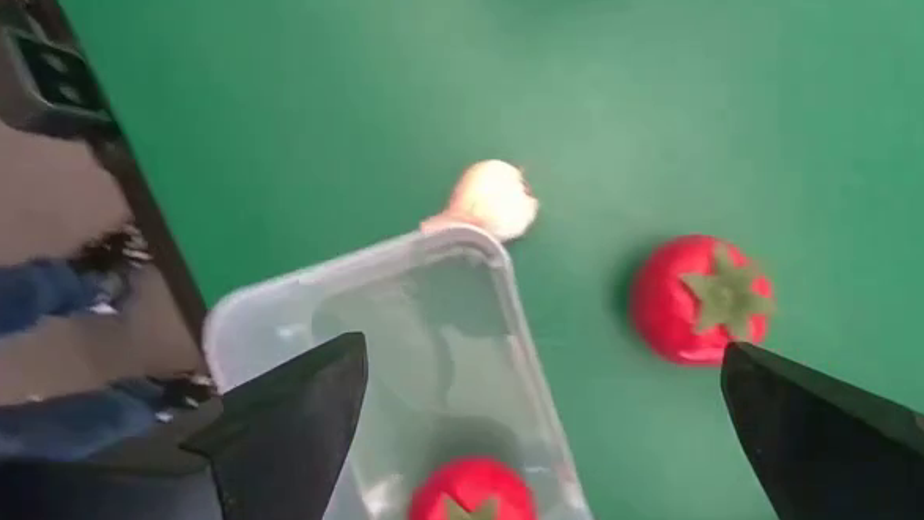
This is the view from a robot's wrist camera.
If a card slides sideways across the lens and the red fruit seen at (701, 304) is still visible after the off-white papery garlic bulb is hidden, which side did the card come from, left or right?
left
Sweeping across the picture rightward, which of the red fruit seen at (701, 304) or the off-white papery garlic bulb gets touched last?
the red fruit
